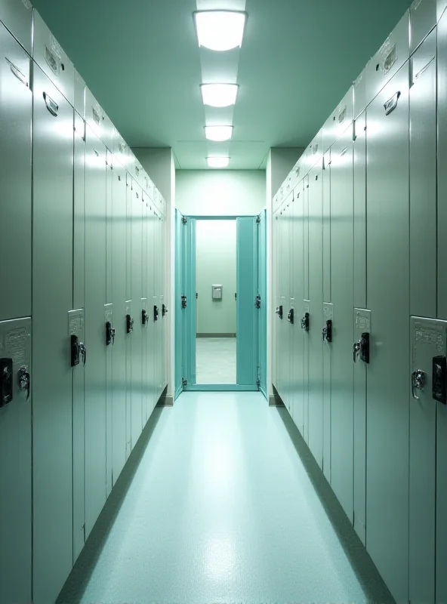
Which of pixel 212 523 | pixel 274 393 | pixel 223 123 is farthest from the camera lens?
pixel 274 393

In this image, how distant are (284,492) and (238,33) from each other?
3.28 meters

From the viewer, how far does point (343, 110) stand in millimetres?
2471

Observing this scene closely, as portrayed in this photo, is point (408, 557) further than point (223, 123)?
No

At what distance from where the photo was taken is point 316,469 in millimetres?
3682

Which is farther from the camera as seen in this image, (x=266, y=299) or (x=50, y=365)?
(x=266, y=299)

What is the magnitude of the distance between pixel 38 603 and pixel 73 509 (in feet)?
1.53

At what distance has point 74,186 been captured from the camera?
2.05m

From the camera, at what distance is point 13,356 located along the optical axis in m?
1.43

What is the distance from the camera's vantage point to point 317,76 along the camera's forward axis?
3842 mm

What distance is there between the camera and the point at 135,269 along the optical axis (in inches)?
140

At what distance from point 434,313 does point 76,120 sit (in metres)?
1.75

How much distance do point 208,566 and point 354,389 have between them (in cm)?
121

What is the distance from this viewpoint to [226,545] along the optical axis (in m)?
2.58

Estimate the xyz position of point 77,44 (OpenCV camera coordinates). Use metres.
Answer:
(-1.07, -1.89, 3.32)

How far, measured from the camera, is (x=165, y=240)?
570cm

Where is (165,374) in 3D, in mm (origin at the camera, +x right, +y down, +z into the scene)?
(-729, 910, 5711)

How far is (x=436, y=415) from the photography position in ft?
4.69

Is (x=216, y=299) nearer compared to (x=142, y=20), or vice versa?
(x=142, y=20)

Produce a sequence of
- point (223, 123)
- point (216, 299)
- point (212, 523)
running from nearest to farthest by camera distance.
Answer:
point (212, 523)
point (223, 123)
point (216, 299)

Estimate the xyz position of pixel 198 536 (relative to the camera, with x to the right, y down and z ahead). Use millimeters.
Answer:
(-145, 1384, 2672)

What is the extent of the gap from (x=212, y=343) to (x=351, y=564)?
29.2 feet

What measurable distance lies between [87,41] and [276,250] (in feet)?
9.56
